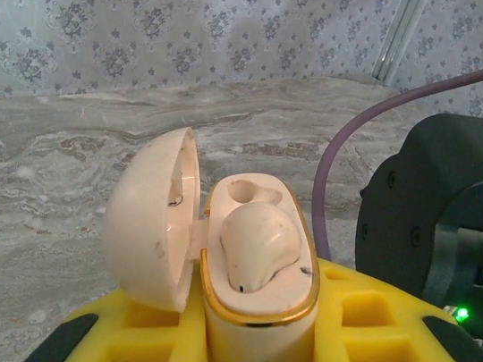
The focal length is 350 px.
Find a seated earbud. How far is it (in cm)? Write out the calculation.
Position in the image: (260, 237)
Edges: (253, 202), (269, 280)
Size in the image = sqrt((269 - 253)**2 + (280 - 202)**2) = 80 px
Physical size ~ 1.5 cm
Depth = focal length * physical size / size in the image = 350 * 1.5 / 80 = 6.6 cm
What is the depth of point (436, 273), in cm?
9.4
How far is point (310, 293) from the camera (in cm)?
6.0
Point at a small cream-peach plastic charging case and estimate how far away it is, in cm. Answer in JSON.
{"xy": [155, 236], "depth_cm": 5.2}
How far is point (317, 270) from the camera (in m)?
0.065
